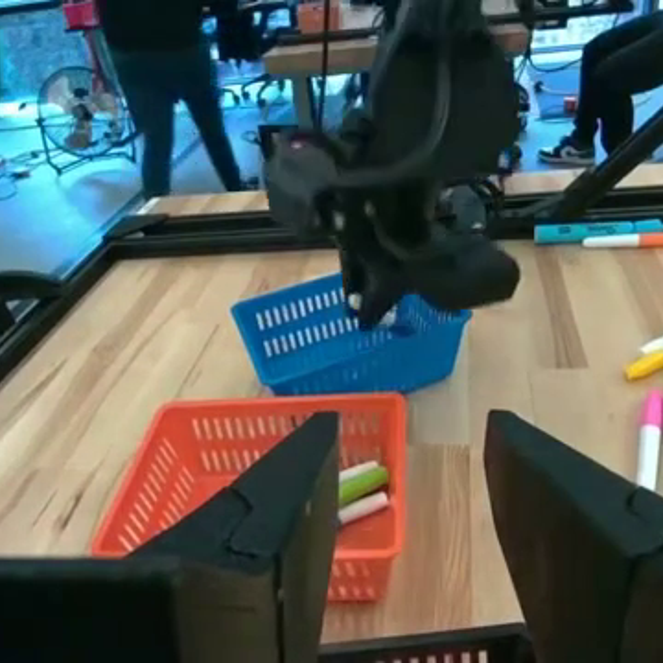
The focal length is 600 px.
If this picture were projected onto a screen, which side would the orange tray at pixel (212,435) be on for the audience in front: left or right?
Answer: left
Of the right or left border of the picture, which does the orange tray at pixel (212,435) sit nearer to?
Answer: left
